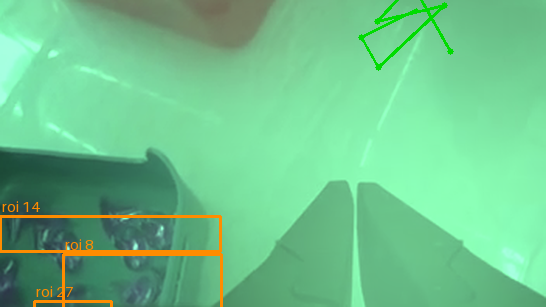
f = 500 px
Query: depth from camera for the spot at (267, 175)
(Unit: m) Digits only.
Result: 0.278
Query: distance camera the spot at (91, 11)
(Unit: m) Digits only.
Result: 0.338
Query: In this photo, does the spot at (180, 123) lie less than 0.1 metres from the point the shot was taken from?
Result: No
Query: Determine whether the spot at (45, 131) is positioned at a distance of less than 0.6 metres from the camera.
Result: Yes
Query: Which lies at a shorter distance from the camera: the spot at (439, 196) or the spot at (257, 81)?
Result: spot at (439, 196)
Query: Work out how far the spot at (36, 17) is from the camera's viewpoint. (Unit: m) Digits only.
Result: 0.346
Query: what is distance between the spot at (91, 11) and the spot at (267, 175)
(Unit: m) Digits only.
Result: 0.171
